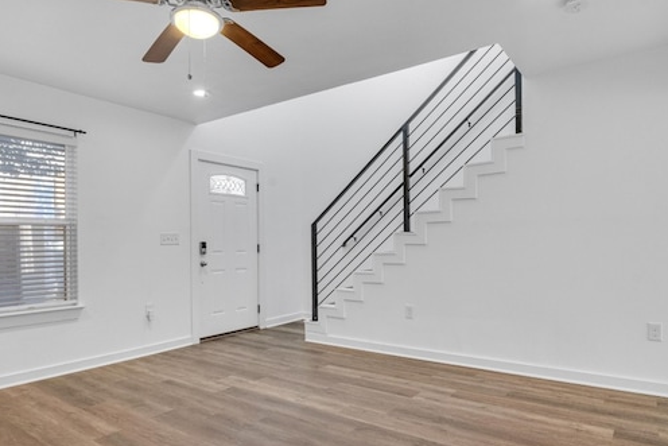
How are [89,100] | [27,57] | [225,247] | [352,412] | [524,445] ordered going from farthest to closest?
[225,247] → [89,100] → [27,57] → [352,412] → [524,445]

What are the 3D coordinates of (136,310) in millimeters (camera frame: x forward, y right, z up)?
(4434, -2030, -908)

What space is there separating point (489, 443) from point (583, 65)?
2949 mm

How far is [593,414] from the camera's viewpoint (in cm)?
271

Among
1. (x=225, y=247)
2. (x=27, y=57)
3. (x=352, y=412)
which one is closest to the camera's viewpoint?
(x=352, y=412)

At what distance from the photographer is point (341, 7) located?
2629 mm

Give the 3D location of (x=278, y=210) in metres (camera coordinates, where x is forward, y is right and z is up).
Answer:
(6.10, -0.78, 0.16)

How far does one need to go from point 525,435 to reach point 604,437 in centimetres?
44

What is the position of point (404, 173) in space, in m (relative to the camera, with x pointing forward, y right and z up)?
(4.63, 0.76, 0.53)

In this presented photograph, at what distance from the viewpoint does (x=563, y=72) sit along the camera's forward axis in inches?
139

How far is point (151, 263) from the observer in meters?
4.58

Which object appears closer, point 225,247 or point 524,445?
point 524,445

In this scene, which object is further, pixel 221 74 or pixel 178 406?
pixel 221 74

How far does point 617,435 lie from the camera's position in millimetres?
2402

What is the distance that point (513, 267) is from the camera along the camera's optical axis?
12.0ft

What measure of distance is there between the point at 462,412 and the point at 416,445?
0.59 metres

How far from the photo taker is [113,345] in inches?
167

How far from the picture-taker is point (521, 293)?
11.8 ft

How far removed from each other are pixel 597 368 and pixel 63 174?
4841 mm

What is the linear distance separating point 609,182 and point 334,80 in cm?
236

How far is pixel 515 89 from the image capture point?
3.87 metres

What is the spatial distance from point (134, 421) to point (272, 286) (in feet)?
10.6

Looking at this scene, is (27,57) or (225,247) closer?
(27,57)
